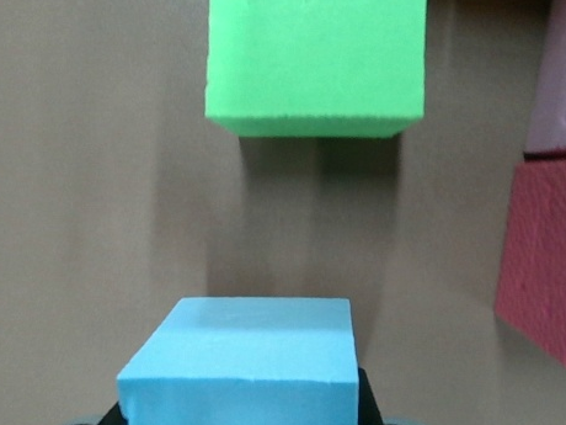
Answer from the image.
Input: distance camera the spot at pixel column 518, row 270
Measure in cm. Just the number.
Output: 17.3
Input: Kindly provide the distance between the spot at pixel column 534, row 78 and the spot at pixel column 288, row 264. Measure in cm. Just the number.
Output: 11.8
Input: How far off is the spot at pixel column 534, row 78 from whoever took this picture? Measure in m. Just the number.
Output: 0.181
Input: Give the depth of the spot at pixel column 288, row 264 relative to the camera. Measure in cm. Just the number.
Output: 19.3
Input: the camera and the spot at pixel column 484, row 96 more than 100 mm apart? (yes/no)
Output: yes
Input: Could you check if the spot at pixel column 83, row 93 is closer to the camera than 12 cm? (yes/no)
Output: no
